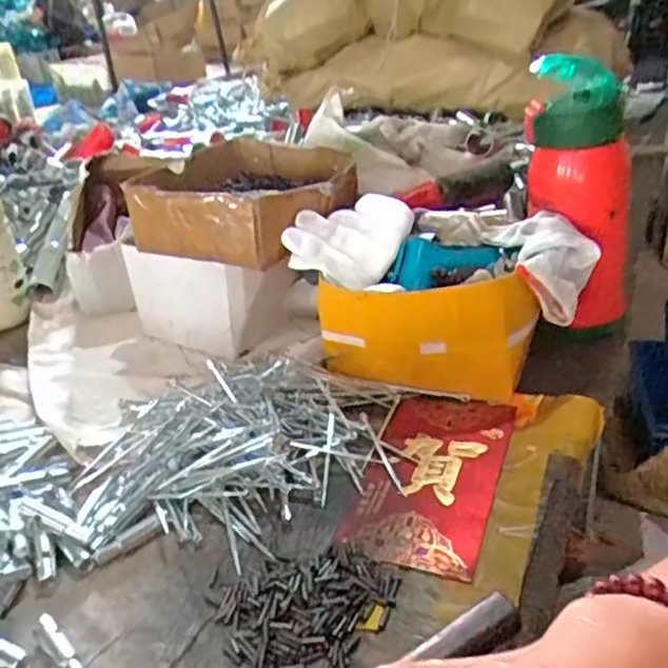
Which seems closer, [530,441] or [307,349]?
[530,441]

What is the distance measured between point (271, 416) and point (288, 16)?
92.7 cm

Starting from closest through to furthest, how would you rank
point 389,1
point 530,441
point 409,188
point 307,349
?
point 530,441, point 307,349, point 409,188, point 389,1

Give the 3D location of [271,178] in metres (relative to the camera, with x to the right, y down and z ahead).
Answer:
(-0.063, -0.157, 0.674)

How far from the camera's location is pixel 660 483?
3.645ft

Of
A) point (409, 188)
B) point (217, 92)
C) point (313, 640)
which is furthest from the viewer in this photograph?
point (217, 92)

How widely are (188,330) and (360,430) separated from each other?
0.22 m

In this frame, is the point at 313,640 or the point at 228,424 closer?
the point at 313,640

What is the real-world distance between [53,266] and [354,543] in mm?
503

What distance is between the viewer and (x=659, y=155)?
1.07 meters

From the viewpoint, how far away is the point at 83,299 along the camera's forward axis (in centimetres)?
68.5

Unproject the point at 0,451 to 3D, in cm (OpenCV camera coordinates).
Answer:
(-24.8, 8.8, 49.8)

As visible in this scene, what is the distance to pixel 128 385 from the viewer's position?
0.58 metres

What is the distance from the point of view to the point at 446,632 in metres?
0.31

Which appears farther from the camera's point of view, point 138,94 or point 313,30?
point 138,94

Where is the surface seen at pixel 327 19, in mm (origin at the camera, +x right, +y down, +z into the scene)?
(-12, -539, 1145)

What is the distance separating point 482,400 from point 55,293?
48.2cm

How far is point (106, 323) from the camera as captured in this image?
0.69 m

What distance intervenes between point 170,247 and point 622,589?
440mm

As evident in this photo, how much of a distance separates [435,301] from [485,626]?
0.732 ft

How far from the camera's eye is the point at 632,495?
1128 millimetres

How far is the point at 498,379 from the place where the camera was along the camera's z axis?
0.49m

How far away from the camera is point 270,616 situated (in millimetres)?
346
